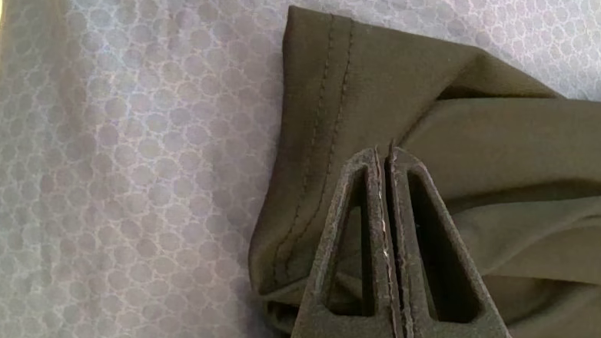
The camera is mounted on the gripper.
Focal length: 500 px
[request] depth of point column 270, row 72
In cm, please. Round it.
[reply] 18
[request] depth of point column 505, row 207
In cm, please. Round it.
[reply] 20
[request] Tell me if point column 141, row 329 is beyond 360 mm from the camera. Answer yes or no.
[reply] No.
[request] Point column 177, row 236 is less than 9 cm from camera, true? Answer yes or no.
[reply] No.
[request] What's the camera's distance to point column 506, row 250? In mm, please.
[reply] 188
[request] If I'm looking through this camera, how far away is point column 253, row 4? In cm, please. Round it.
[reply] 17
